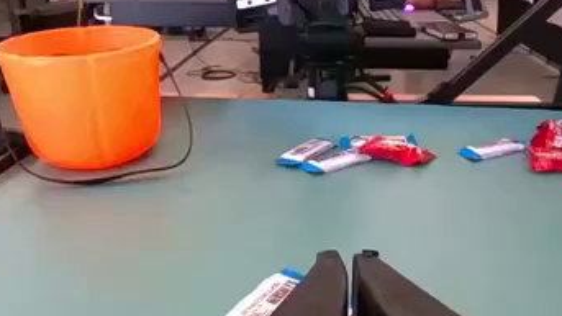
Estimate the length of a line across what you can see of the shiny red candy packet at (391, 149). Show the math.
Actual size ≈ 7.4 cm
Endpoints: (366, 143), (430, 160)
Apparent size = √((430 − 366)² + (160 − 143)²) = 66 px
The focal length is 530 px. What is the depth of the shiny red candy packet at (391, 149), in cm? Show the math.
Distance = focal length × actual size / apparent size = 530 × 7.4 / 66 = 59.4 cm
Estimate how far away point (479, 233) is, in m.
0.435
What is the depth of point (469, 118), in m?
0.701
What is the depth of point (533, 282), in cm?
37.5
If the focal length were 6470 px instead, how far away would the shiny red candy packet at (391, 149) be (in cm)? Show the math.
Distance = focal length × actual size / apparent size = 6470 × 7.4 / 66 = 725.4 cm
